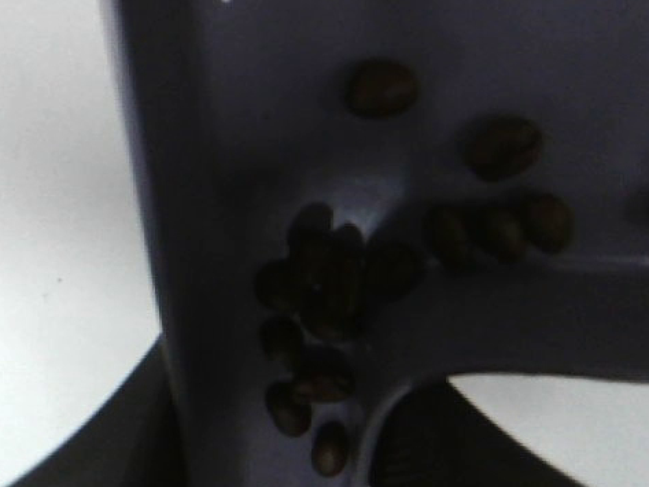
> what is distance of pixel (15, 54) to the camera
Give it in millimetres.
94 millimeters
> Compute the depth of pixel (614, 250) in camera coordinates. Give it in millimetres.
114 millimeters
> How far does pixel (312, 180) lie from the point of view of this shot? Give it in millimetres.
108 millimeters
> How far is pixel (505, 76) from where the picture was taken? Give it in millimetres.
99 millimeters
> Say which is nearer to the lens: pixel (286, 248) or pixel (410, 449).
pixel (410, 449)
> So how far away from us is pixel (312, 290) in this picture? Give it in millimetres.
113 millimeters
